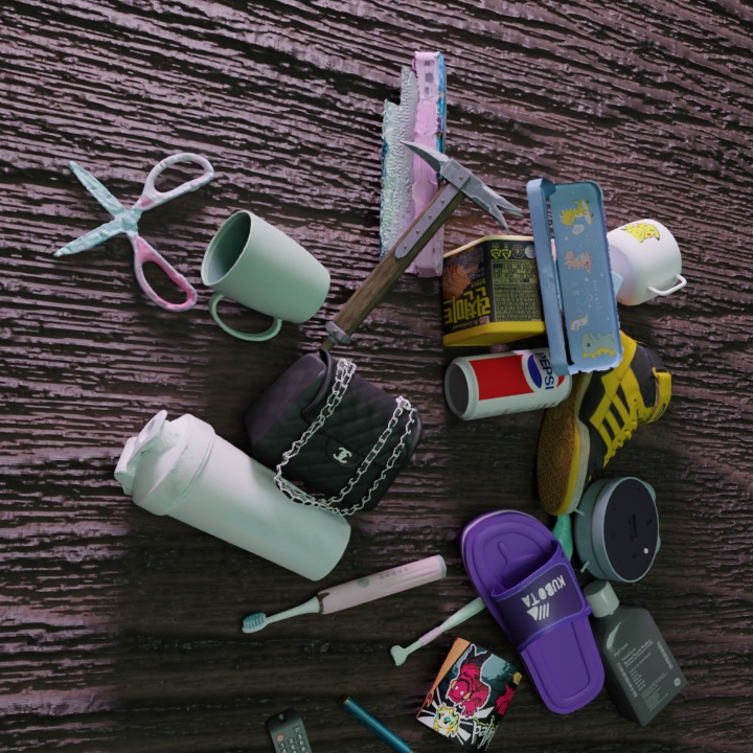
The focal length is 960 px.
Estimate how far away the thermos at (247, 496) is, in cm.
91.6
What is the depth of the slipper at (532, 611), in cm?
105.9
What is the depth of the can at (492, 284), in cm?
103.9
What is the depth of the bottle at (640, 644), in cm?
116.1
